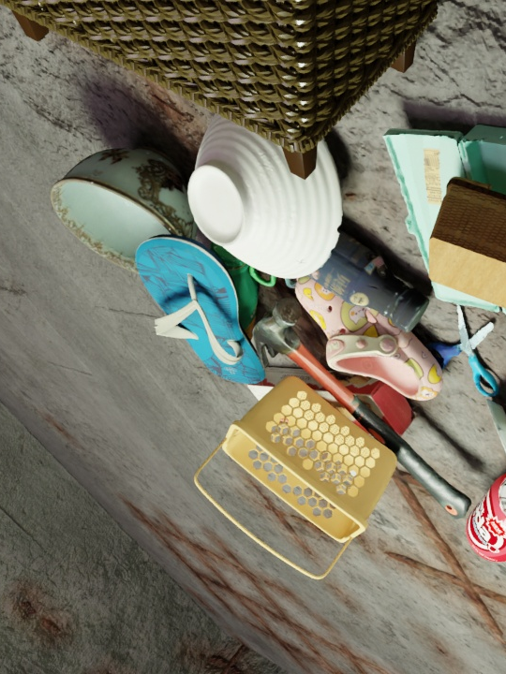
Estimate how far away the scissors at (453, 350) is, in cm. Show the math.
Opposite edges: (457, 305), (491, 397)
True size parallel to the image plane ≈ 9.8 cm
Apparent size = √((491 - 457)² + (397 - 305)²) = 98 px
Focal length ≈ 860 px
Distance from the camera = focal length · true size / apparent size = 860 · 9.8 / 98 = 86.0 cm
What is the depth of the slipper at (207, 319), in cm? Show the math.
Opposite edges: (169, 235), (221, 378)
True size parallel to the image plane ≈ 17.2 cm
Apparent size = √((221 - 169)² + (378 - 235)²) = 152 px
Distance from the camera = focal length · true size / apparent size = 860 · 17.2 / 152 = 97.3 cm
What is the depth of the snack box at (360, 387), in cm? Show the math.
Opposite edges: (247, 385), (410, 425)
True size parallel to the image plane ≈ 21.7 cm
Apparent size = √((410 - 247)² + (425 - 385)²) = 168 px
Distance from the camera = focal length · true size / apparent size = 860 · 21.7 / 168 = 111.1 cm
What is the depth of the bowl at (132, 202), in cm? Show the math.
Opposite edges: (67, 227), (175, 166)
True size parallel to the image plane ≈ 13.5 cm
Apparent size = √((175 - 67)² + (227 - 166)²) = 124 px
Distance from the camera = focal length · true size / apparent size = 860 · 13.5 / 124 = 93.6 cm
